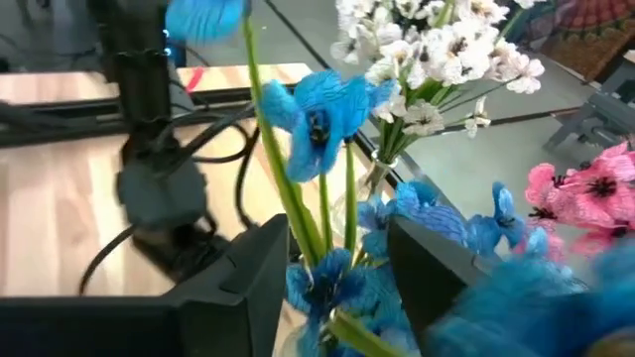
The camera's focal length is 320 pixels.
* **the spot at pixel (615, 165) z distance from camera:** 154 millimeters
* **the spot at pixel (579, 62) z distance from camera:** 4068 millimeters
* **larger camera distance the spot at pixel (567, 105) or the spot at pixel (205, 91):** The spot at pixel (567, 105)
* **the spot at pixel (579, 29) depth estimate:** 3970 millimeters
